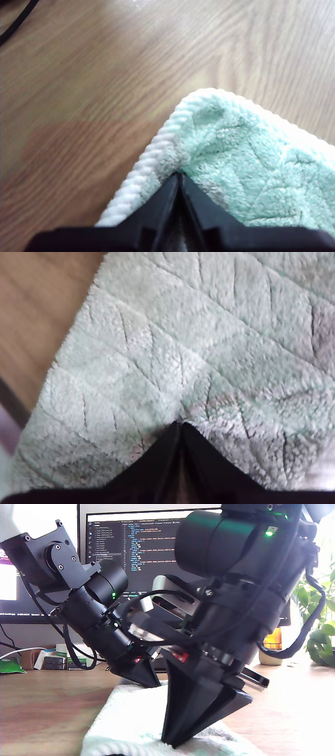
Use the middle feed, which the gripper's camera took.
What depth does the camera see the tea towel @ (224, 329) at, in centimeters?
11.9 centimeters from the camera.

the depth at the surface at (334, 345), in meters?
0.101 meters.

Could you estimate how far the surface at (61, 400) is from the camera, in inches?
5.8 inches, roughly.

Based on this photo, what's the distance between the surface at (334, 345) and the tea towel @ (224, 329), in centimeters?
4.0 centimeters

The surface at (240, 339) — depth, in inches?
It's 4.6 inches away.

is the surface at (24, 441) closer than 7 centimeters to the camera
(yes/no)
no

